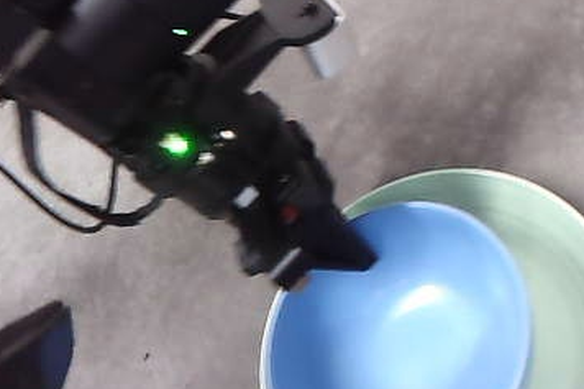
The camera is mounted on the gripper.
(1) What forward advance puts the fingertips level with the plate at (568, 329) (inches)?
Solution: About 8.7 in.
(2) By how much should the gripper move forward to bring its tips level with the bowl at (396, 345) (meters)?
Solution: About 0.229 m.
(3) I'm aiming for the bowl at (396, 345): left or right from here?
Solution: Right.
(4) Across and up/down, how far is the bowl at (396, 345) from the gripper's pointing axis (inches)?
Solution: Right by 1.1 in; down by 6.8 in.
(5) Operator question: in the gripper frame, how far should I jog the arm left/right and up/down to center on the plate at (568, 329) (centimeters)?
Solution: Right by 11.7 cm; down by 15.7 cm.
